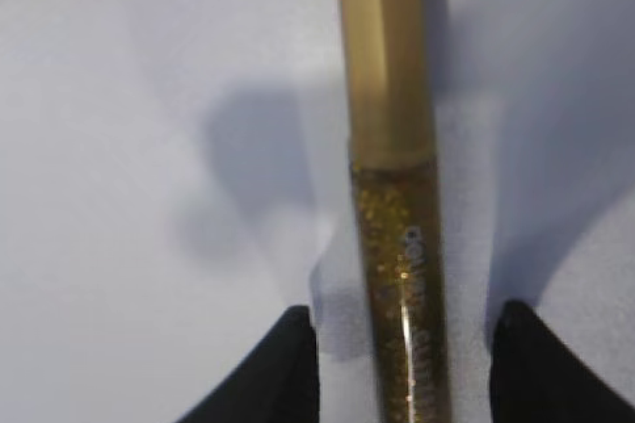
From the end effector fingertips to the gold glue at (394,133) it is 0.043 meters.
